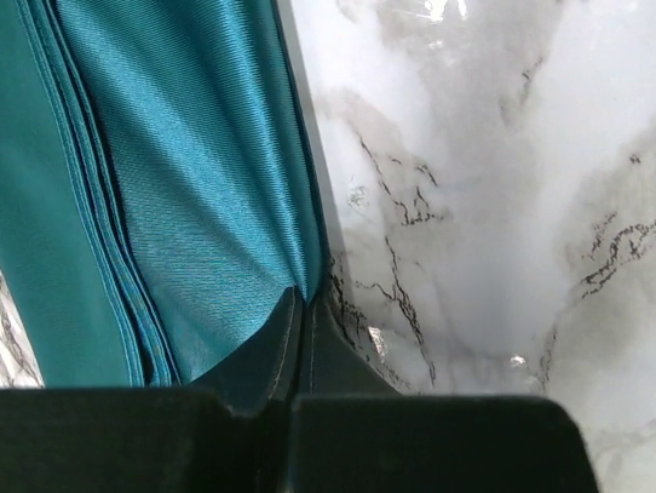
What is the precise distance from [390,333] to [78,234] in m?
0.127

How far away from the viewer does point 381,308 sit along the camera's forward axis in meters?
0.145

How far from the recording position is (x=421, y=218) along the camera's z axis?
0.427 feet

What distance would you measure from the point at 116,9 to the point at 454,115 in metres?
0.108

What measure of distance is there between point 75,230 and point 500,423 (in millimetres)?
189

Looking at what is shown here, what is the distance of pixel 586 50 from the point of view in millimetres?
102

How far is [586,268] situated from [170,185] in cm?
12.7

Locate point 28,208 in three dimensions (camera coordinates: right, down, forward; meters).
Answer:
(-0.122, -0.015, 0.192)

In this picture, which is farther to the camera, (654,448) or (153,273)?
(153,273)

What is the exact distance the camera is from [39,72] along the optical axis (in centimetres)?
16.2

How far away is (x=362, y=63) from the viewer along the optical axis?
124mm

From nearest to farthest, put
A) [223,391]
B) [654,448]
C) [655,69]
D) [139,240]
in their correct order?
[223,391] < [655,69] < [654,448] < [139,240]

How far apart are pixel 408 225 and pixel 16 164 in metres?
0.158

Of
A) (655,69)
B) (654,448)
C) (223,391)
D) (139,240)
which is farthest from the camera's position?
(139,240)

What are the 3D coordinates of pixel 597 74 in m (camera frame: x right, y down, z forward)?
(0.059, -0.037, 0.102)

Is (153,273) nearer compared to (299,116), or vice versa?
(299,116)

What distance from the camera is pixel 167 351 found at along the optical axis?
18.1cm

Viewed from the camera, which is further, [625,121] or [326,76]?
[326,76]

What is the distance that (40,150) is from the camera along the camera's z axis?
0.179 meters

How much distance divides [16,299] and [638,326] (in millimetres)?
230

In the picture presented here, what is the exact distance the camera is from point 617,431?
12.5 centimetres

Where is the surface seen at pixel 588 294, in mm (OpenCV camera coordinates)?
(65, 12, 117)

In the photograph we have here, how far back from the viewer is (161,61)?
144 millimetres
